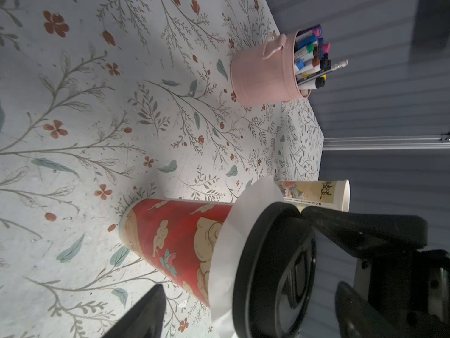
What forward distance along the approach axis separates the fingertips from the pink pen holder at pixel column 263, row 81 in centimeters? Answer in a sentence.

The along-axis distance from the fingertips to the pink pen holder at pixel column 263, row 81 works out to 28.8 centimetres.

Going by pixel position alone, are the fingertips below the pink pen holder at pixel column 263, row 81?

Yes.

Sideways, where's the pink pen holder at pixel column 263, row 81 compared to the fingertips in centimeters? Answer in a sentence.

The horizontal offset in the image from the tool tip to the pink pen holder at pixel column 263, row 81 is 2.5 centimetres to the right.

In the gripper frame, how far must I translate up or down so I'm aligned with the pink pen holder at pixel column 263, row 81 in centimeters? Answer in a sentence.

In the wrist camera image, the vertical offset of the pink pen holder at pixel column 263, row 81 from the gripper's pointing line is 7.4 centimetres up.

